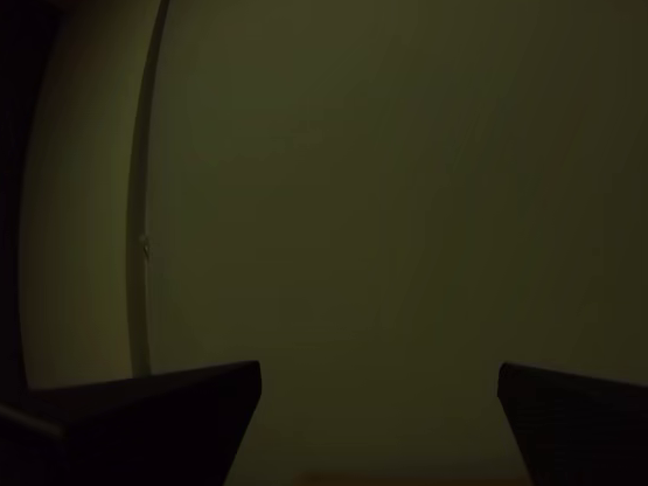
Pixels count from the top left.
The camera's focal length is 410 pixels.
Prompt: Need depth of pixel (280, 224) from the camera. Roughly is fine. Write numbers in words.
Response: six hundred seventy-four millimetres

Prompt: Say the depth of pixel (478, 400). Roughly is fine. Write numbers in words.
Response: five hundred fifty-five millimetres

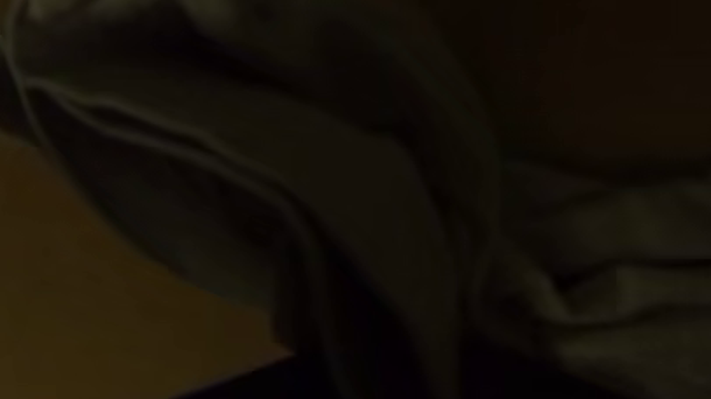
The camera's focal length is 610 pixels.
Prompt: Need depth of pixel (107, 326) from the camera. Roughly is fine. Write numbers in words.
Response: two hundred eighty-two millimetres

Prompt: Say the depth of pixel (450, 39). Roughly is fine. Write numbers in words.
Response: three hundred thirteen millimetres

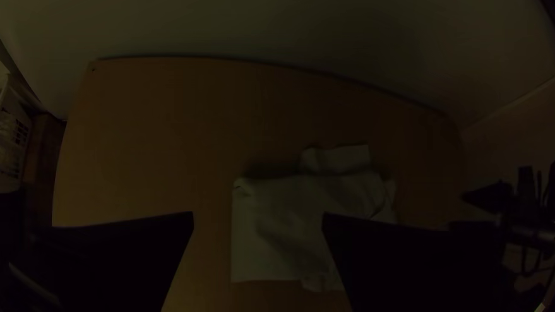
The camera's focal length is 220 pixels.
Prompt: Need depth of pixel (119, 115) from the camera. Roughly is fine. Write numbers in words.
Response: three hundred seventeen millimetres

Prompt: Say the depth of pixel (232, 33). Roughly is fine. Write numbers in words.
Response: three hundred seventy-six millimetres

